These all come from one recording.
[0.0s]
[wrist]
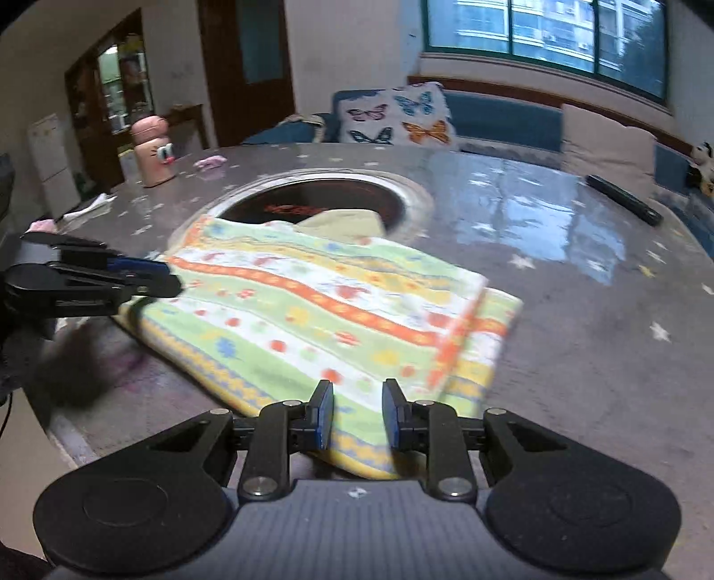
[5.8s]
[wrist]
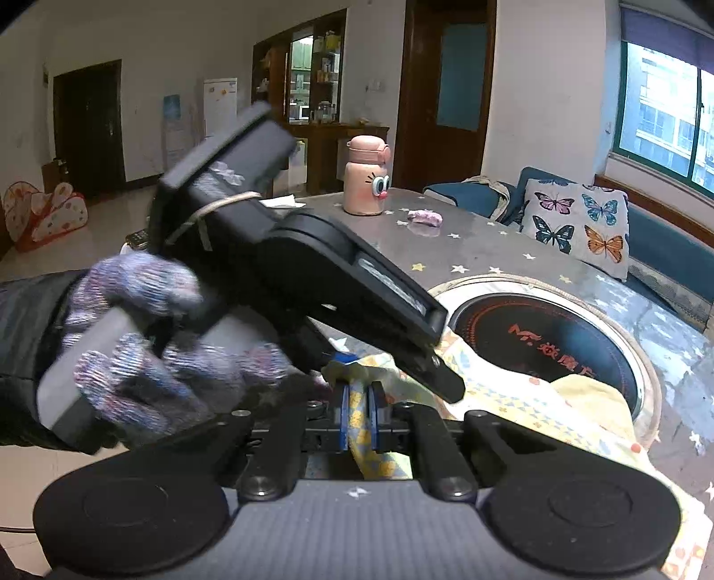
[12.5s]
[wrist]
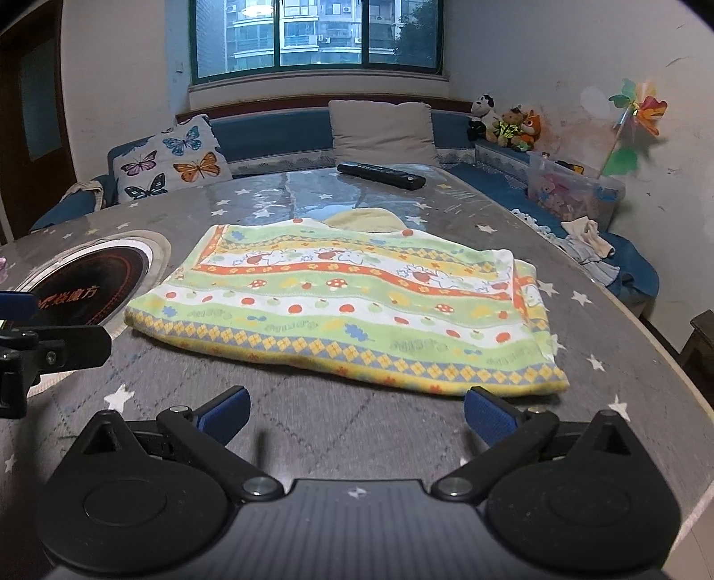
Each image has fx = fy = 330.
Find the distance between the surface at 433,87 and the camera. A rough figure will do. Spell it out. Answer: Two hundred twenty-one centimetres
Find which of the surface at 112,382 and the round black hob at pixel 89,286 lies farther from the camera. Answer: The round black hob at pixel 89,286
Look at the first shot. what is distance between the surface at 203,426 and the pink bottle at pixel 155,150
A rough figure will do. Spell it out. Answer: Sixty-nine centimetres
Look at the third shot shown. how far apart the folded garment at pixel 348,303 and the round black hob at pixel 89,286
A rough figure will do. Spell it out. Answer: Thirty-two centimetres
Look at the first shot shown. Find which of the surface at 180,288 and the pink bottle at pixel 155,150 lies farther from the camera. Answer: The pink bottle at pixel 155,150
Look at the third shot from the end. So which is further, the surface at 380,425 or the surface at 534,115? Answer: The surface at 534,115
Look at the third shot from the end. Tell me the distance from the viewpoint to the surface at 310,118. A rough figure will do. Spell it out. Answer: One hundred sixty-eight centimetres
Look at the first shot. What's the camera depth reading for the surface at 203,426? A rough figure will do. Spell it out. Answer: Eight centimetres
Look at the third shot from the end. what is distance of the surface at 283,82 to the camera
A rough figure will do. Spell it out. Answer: Two hundred six centimetres
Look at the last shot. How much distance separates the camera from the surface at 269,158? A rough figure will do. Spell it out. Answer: One hundred sixty-eight centimetres
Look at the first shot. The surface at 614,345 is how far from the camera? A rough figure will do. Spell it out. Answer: Nineteen centimetres
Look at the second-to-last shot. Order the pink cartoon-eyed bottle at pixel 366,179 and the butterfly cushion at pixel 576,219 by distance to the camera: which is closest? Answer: The pink cartoon-eyed bottle
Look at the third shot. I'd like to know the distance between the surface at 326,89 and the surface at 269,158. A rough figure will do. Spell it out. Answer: Ninety-one centimetres
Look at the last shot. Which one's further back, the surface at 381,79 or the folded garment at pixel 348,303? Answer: The surface at 381,79
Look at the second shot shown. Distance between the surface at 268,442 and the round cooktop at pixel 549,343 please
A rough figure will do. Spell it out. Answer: Thirty-four centimetres
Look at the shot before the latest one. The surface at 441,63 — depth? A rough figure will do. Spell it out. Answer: Two hundred nineteen centimetres
